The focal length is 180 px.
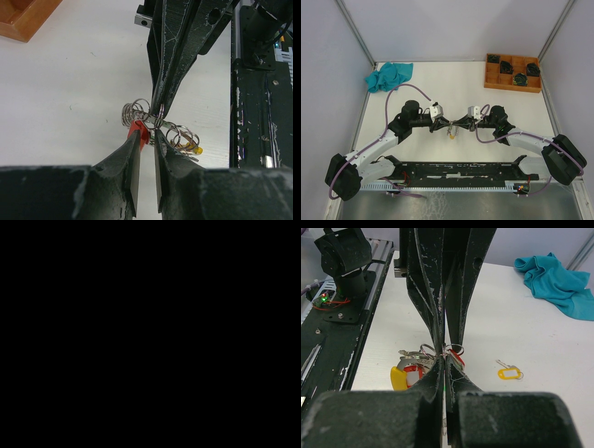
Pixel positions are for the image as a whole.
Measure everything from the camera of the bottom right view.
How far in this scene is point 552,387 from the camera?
36.2 centimetres

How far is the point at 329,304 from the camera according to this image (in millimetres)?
393

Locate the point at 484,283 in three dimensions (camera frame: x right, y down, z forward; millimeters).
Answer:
(117, -172, 560)

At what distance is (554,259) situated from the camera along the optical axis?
0.54 metres

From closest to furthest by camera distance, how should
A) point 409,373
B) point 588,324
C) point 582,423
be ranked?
point 409,373
point 582,423
point 588,324

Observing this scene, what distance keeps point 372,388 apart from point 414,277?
0.730 feet

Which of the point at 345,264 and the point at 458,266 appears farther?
the point at 345,264

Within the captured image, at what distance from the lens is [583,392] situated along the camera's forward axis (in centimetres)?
36.7

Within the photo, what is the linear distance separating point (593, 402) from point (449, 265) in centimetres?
40.6

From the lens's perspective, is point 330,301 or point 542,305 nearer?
point 330,301

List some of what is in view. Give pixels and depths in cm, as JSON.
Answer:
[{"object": "desk", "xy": [539, 347], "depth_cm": 42.7}]

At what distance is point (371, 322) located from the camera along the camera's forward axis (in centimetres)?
39.4

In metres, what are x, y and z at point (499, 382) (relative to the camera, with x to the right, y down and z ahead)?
(0.102, 0.086, 0.351)

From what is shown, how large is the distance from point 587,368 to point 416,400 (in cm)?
50.2

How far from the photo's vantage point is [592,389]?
376mm

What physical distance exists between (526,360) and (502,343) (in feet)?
0.21

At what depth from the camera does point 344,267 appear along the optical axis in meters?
0.33

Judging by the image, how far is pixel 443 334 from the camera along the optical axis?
0.500 feet
